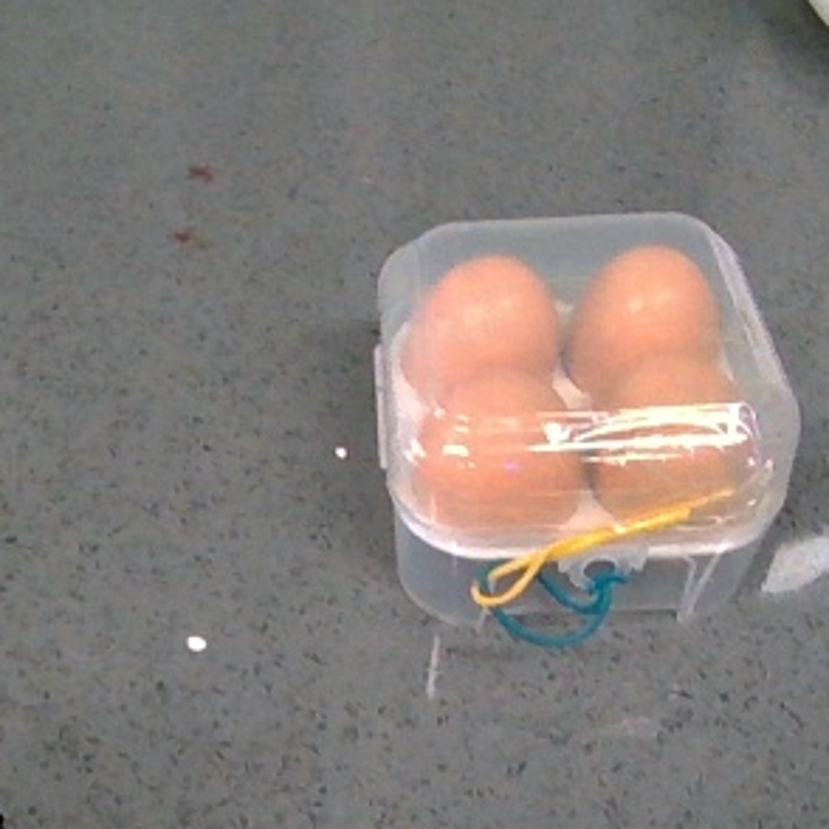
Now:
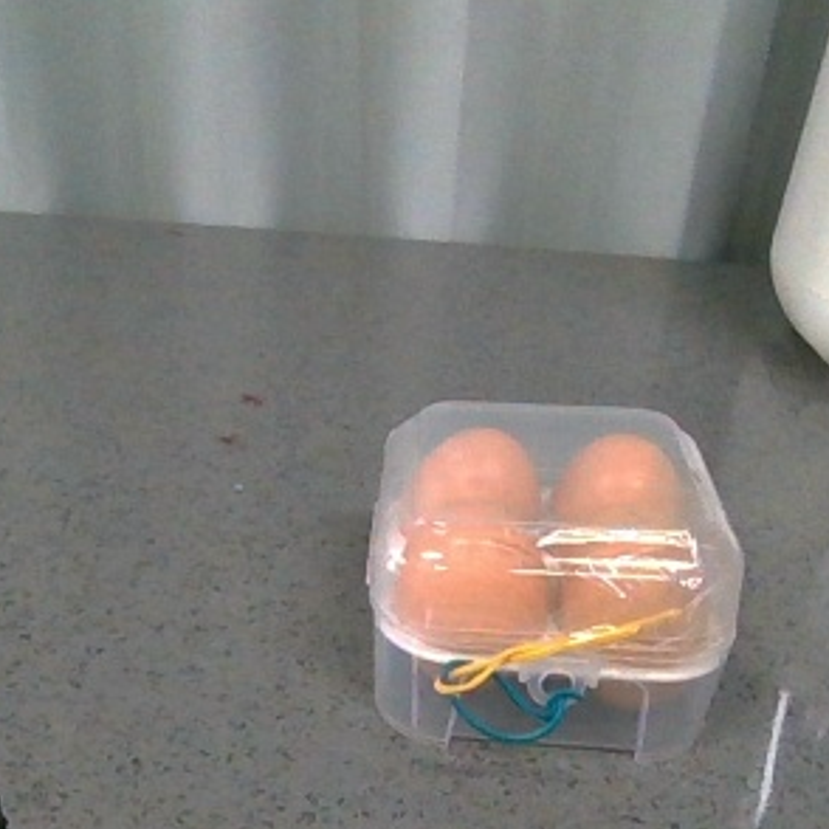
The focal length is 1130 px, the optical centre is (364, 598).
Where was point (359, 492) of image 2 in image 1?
[340, 293]
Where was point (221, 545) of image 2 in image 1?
[200, 388]
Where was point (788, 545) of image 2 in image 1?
[814, 313]
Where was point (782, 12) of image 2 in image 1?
out of view
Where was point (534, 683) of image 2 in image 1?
[575, 571]
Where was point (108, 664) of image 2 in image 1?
[107, 564]
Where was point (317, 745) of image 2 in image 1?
[346, 643]
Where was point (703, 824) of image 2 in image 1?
[753, 690]
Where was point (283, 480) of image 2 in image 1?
[254, 288]
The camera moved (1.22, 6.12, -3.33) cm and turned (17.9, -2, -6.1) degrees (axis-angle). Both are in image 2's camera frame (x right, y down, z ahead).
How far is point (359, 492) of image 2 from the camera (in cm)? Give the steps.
Same point in image 1: (340, 293)
Lens distortion: small
Without the rotation = (340, 293) rotated by (-17.9, 2, 6.1) degrees = (393, 654)
Shift in y = 654 − 492 = 162 px
Pixels from centre = 654 − 598 = 56 px
Depth = (focal length × move down − pixels from centre × move ahead) / shift = (1130 × 6.12 − 56 × (-3.33)) / 162 = (6915.6 − (-186.48)) / 162 = 7102.08 / 162 = 43.8 cm
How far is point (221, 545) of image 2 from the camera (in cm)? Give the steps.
Same point in image 1: (200, 388)
Lens distortion: small
Without the rotation = (200, 388) rotated by (-17.9, 2, 6.1) degrees = (246, 730)
Shift in y = 730 − 545 = 185 px
Pixels from centre = 730 − 598 = 132 px
Depth = (focal length × move down − pixels from centre × move ahead) / shift = (1130 × 6.12 − 132 × (-3.33)) / 185 = (6915.6 − (-439.56)) / 185 = 7355.16 / 185 = 39.8 cm
